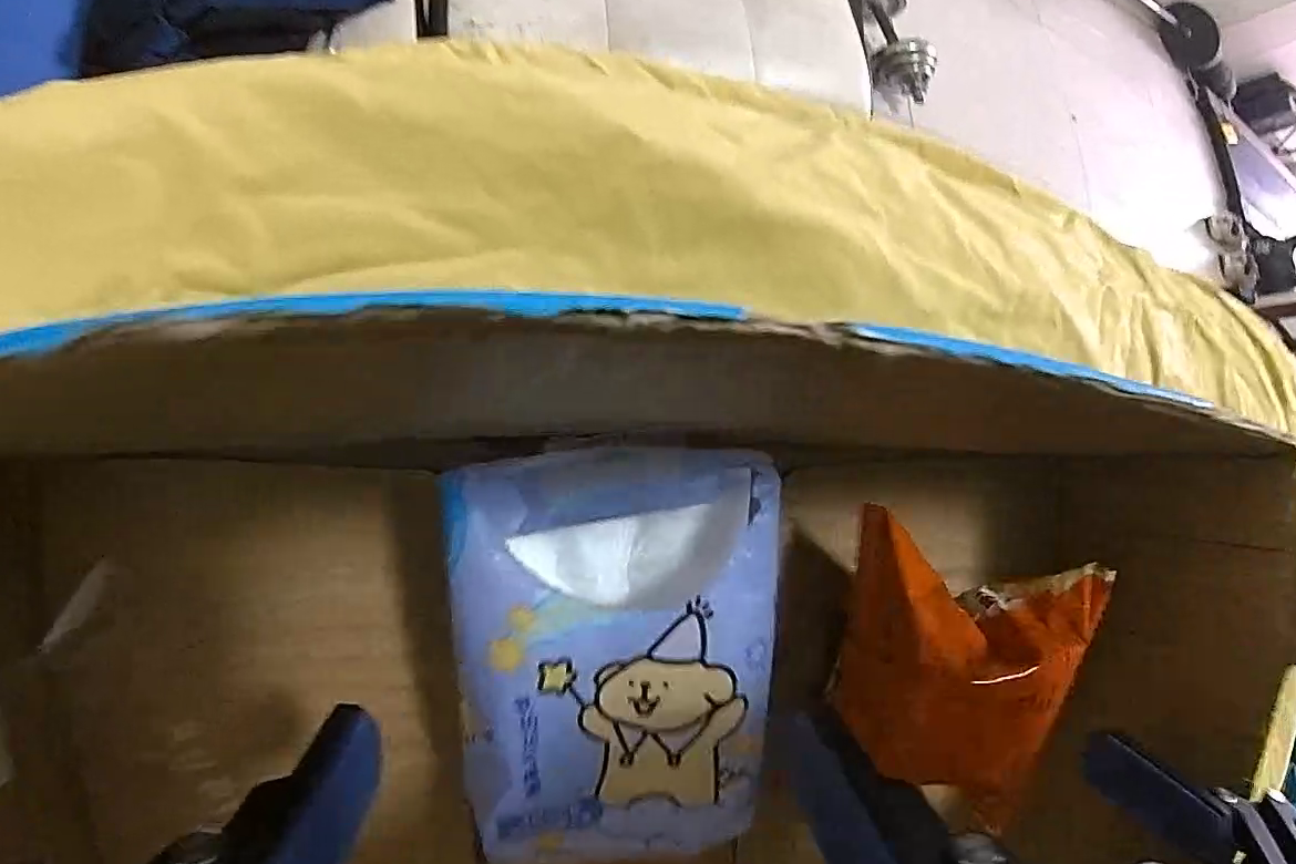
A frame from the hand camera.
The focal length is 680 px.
If this photo were flipped left-to-right, on which side would the orange bag at <954, 689> appear, left or right?
Answer: left
Is less or more of the orange bag at <954, 689> found on the photo's right half than on its left half?
Answer: more
